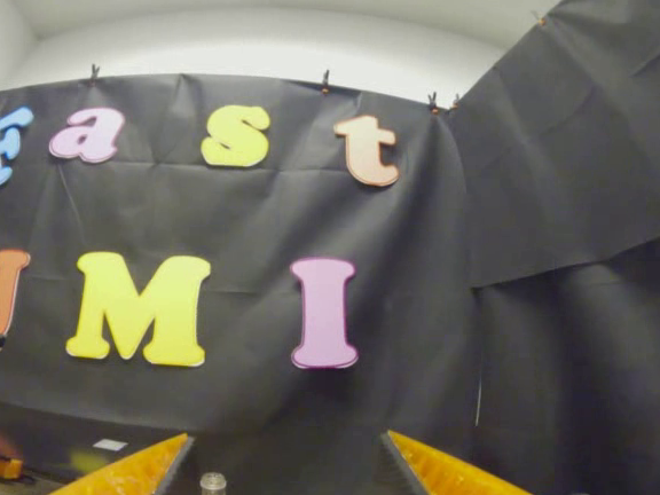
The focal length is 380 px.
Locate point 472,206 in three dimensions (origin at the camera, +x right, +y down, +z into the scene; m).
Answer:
(0.433, -0.149, 1.050)

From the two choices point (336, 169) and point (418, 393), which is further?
point (336, 169)

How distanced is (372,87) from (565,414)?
132.7 cm

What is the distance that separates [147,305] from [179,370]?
7.78 inches

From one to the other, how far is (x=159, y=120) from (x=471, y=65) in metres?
1.551

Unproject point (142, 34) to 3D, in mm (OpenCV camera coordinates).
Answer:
(-693, -1023, 1099)

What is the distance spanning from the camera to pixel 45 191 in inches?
31.08

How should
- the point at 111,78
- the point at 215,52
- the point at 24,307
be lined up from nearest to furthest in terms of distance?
1. the point at 24,307
2. the point at 111,78
3. the point at 215,52

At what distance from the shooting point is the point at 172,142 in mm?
956

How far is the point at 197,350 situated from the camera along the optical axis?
79.0 cm

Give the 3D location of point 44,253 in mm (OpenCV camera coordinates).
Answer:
(-736, -11, 742)

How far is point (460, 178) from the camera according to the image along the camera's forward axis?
1122mm

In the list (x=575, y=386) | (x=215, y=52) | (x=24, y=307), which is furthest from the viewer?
(x=215, y=52)

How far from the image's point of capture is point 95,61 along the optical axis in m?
0.955

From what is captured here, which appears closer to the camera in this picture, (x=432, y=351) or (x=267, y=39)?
(x=432, y=351)

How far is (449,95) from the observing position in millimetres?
1413

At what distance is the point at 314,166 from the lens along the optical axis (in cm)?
103.8

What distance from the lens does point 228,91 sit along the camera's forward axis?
1.068 meters

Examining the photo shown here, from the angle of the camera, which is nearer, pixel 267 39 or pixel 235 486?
pixel 235 486

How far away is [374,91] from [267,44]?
1.673ft

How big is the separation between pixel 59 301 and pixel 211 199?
504 millimetres

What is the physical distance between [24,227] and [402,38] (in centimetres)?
189.4

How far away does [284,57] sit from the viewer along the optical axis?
50.83 inches
